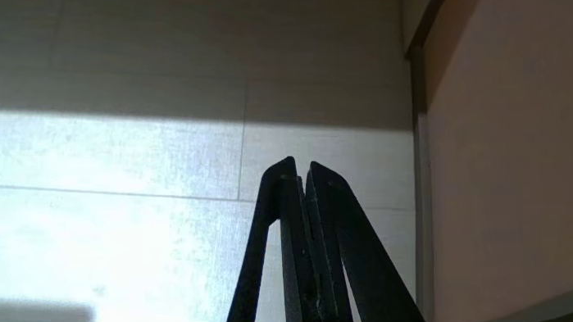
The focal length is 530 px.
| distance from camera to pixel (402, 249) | 0.718 m |
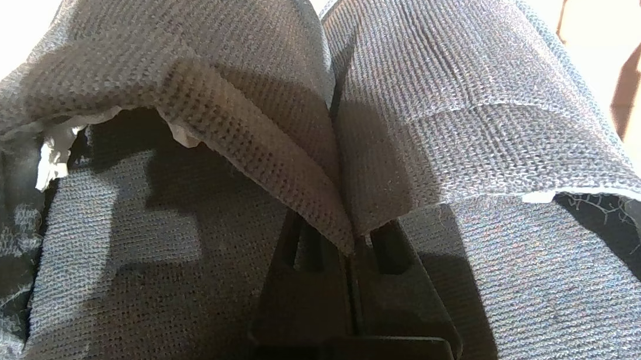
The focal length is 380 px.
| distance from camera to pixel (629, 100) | 0.492 m |
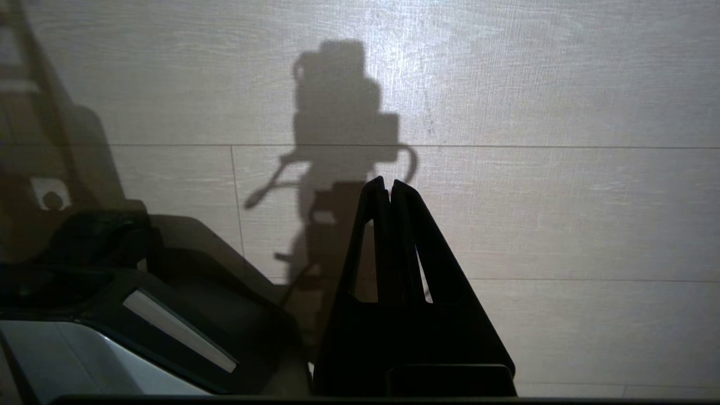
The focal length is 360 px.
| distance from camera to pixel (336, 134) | 0.458 m |
